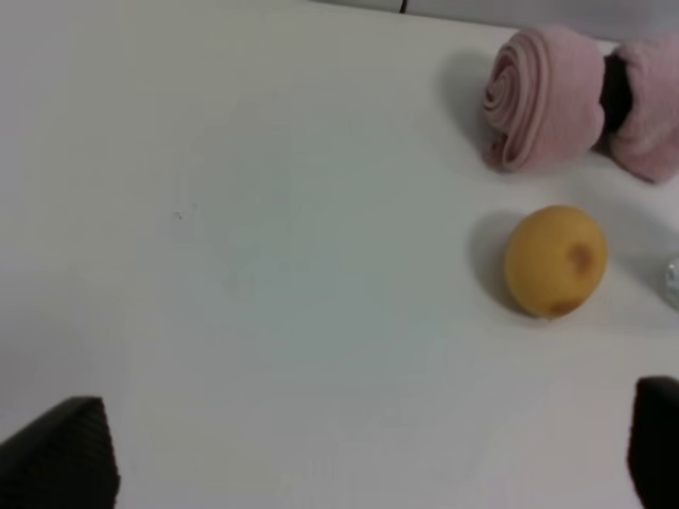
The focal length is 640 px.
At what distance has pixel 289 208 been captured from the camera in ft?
1.405

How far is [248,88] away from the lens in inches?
18.54

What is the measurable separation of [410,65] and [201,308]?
10.45 inches

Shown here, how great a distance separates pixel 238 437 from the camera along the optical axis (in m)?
0.349

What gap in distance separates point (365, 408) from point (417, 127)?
222mm

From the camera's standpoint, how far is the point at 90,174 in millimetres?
411

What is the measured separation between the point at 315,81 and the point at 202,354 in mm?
231

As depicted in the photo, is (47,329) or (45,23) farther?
(45,23)

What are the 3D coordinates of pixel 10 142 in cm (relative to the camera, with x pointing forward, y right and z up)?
(41.0, -21.2, 7.3)

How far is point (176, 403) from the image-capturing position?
1.154 ft

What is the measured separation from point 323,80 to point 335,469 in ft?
0.938

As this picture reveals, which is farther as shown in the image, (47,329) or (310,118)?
(310,118)

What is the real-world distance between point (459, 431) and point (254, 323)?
13.6 centimetres

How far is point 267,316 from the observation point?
0.387 metres

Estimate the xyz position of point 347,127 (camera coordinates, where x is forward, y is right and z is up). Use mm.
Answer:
(472, 1, 96)

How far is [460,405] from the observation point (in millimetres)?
383

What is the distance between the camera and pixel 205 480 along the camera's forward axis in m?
0.335

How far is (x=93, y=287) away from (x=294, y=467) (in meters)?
0.154

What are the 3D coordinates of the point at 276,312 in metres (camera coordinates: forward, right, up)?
(0.389, -0.042, -0.033)

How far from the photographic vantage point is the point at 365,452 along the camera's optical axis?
14.11 inches

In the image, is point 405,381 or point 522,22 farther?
point 522,22
